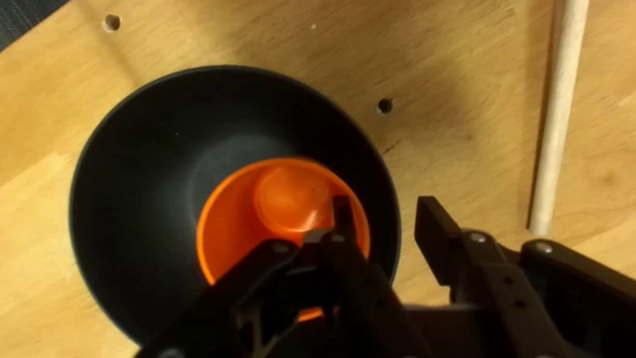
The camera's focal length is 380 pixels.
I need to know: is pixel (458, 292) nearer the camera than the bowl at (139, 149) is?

yep

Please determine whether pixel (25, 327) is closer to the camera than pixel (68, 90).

nope

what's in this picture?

a black gripper is over a black bowl with an orange cup in it, on a wooden surface with a pale wooden stick off to the right.

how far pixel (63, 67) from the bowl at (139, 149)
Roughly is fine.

88 millimeters

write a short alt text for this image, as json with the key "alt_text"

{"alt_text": "a black gripper reaching over an orange cup inside a black bowl, with a wooden stick nearby on a wooden surface"}

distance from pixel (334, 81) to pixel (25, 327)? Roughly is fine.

315 millimeters

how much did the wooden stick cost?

can't tell from the photo

